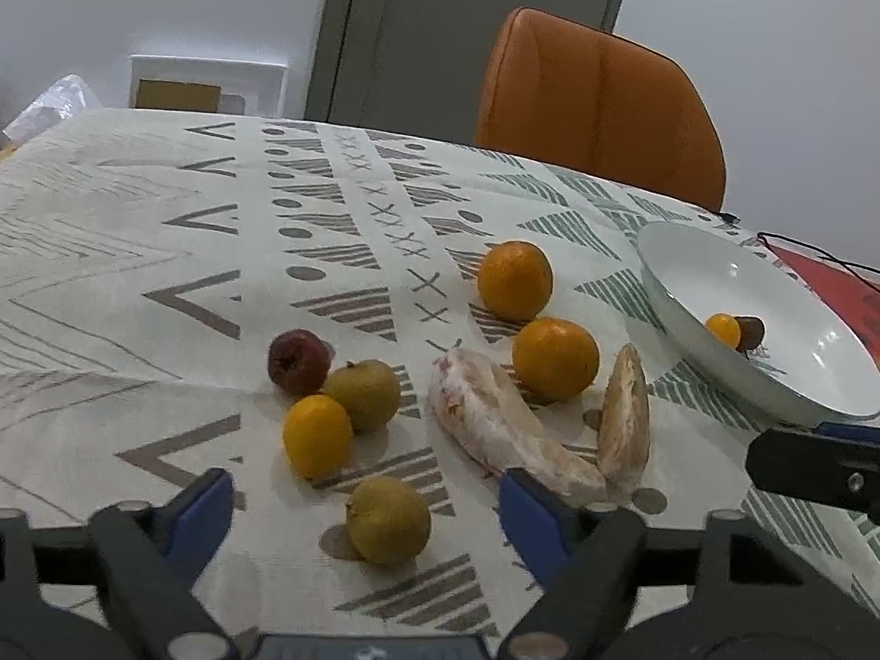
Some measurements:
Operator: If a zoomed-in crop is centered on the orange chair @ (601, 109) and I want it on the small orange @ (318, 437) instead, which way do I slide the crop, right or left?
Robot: left
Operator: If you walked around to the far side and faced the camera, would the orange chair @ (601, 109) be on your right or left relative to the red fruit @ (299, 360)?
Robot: left
